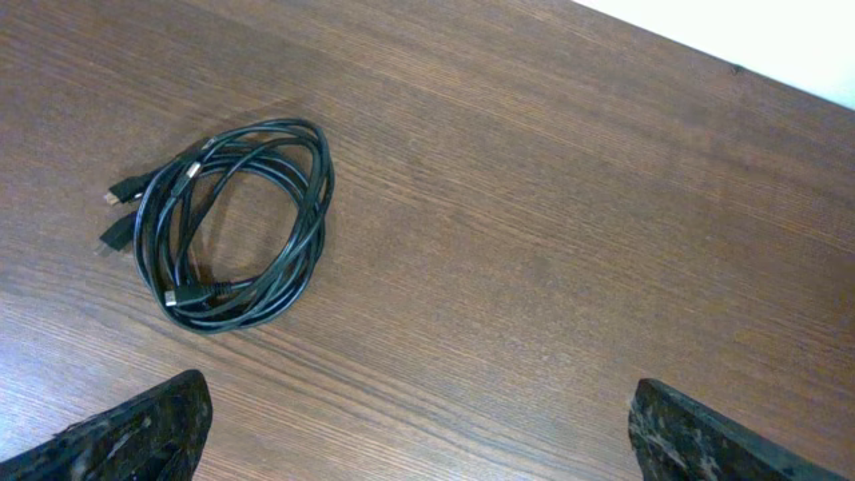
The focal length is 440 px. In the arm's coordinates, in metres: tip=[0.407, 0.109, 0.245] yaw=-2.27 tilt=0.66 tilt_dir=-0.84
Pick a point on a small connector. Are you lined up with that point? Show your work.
Small connector: at (116, 235)
Where the gripper would land, going straight down: (390, 353)
Offset right in the image: about -0.211 m
Offset up in the image: about 0.086 m
Image right, in the arm's axes = (cos(yaw), sin(yaw)) = (cos(-2.27), sin(-2.27)) = (-0.644, -0.765)
Image up, in the arm's axes = (-sin(yaw), cos(yaw)) = (0.765, -0.644)
Move = offset right * image right + offset up * image up = -0.211 * (-0.644, -0.765) + 0.086 * (0.765, -0.644) = (0.202, 0.106) m
Goal = tip + move = (0.407, 0.109) + (0.202, 0.106) = (0.609, 0.215) m
Distance to move = sqrt(0.202^2 + 0.106^2) = 0.228 m
Lined up (within 0.02 m)? 0.228 >= 0.02, so no
